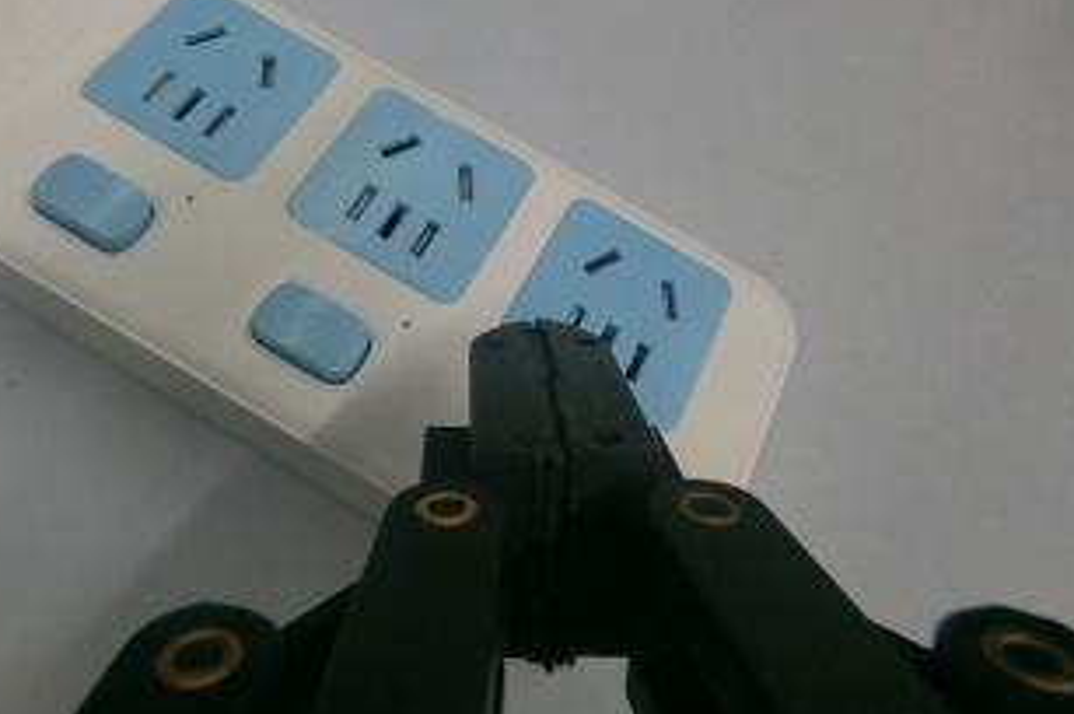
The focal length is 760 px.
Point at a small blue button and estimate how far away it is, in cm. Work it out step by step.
Position in the image: (309, 330)
Edge pixels: (260, 302), (363, 362)
Size in the image = √((363 - 260)² + (362 - 302)²) = 119 px
True size ≈ 1.9 cm
Depth = focal length · true size / size in the image = 760 · 1.9 / 119 = 12.1 cm
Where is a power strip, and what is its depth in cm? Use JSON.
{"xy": [257, 218], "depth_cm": 12.9}
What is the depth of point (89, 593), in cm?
12.9
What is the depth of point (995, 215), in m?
0.198
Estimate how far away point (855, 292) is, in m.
0.181
